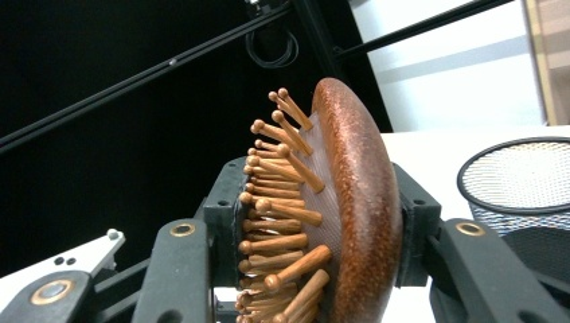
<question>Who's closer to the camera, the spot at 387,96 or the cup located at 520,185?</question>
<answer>The cup located at 520,185.</answer>
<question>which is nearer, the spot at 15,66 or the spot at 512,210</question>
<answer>The spot at 512,210.</answer>
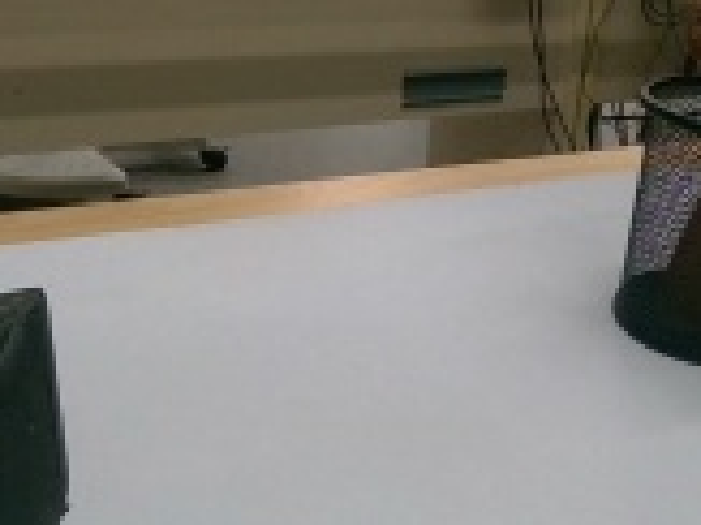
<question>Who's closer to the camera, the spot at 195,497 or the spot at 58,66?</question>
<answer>The spot at 195,497.</answer>
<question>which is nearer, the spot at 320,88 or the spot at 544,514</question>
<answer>The spot at 544,514.</answer>
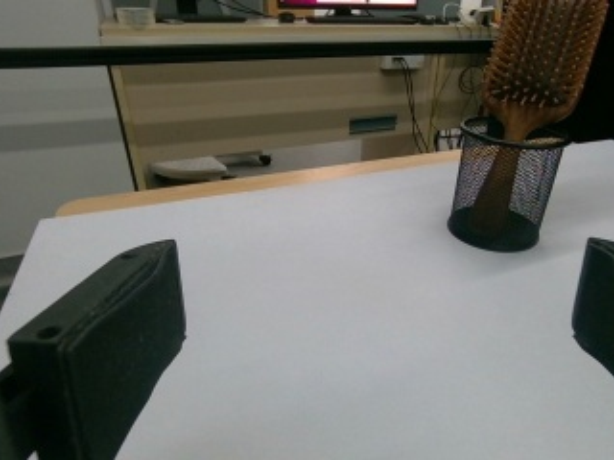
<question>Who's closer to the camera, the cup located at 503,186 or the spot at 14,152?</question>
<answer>The cup located at 503,186.</answer>
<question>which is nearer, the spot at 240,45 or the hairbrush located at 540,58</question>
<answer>The hairbrush located at 540,58.</answer>
